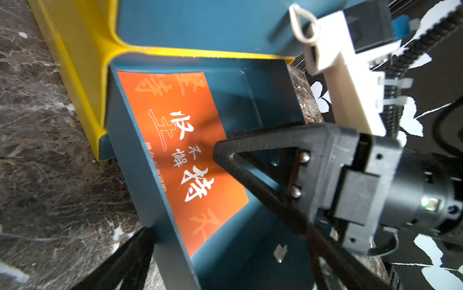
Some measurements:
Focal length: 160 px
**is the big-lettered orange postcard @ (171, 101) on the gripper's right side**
no

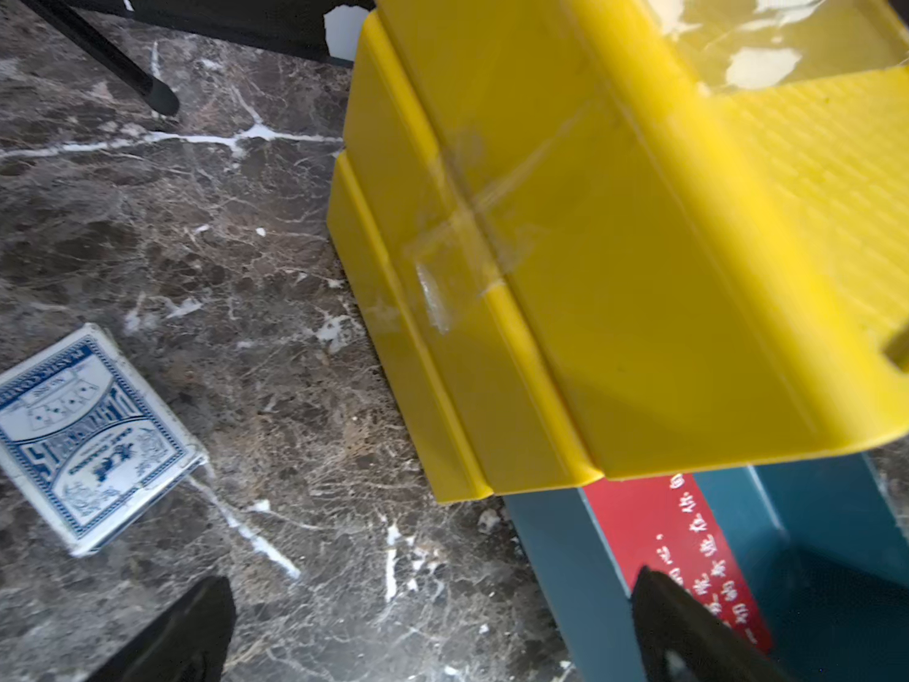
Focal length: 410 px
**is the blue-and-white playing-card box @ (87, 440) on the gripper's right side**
no

